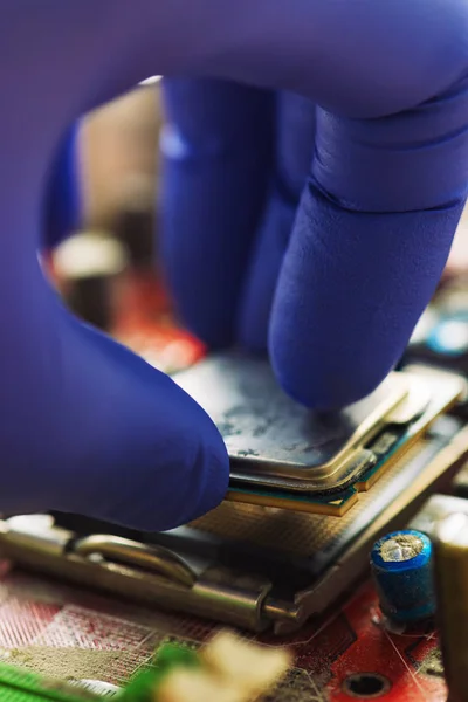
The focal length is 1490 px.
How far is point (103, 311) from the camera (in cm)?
28.5
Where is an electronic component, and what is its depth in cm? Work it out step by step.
Pixel: (307, 436)
Edge pixels: (218, 427), (421, 434)
Size in the image = sqrt((421 - 218)^2 + (434 - 427)^2) = 203 px
Real size ≈ 2.7 cm
Depth = focal length * real size / size in the image = 1490 * 2.7 / 203 = 19.8 cm
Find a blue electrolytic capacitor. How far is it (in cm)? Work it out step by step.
Pixel: (404, 576)
Edge pixels: (398, 531), (411, 623)
Size in the image = sqrt((411 - 398)^2 + (623 - 531)^2) = 93 px
Real size ≈ 1.1 cm
Depth = focal length * real size / size in the image = 1490 * 1.1 / 93 = 17.6 cm
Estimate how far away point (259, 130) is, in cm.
25.0
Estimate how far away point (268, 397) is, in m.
0.206
